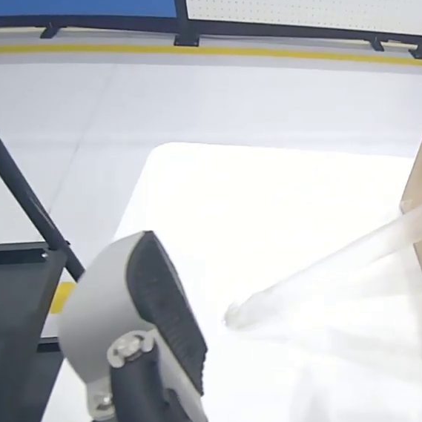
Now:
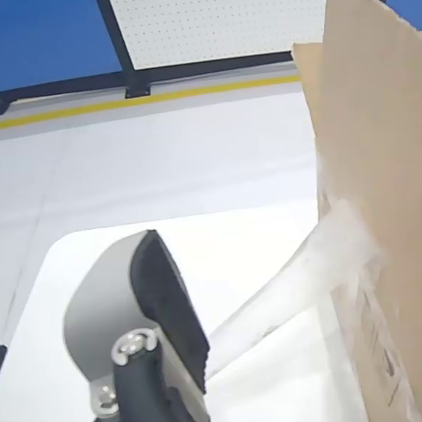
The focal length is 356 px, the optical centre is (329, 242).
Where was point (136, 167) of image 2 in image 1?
[178, 114]
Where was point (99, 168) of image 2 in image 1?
[142, 108]
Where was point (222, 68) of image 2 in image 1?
[272, 33]
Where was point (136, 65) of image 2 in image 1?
[190, 14]
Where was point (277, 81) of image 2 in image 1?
[329, 56]
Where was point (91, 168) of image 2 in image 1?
[134, 106]
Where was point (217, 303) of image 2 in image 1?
[303, 223]
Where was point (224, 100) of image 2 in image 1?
[270, 65]
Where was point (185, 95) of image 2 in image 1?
[231, 53]
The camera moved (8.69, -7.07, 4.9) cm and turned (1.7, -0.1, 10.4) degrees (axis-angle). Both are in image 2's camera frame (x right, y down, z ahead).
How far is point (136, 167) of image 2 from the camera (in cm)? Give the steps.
Same point in image 1: (178, 114)
Lens distortion: too large to triangulate
Depth by eye ~ 156.9 cm
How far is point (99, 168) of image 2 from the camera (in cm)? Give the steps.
Same point in image 1: (142, 108)
Lens distortion: too large to triangulate
Depth by eye ~ 156.7 cm
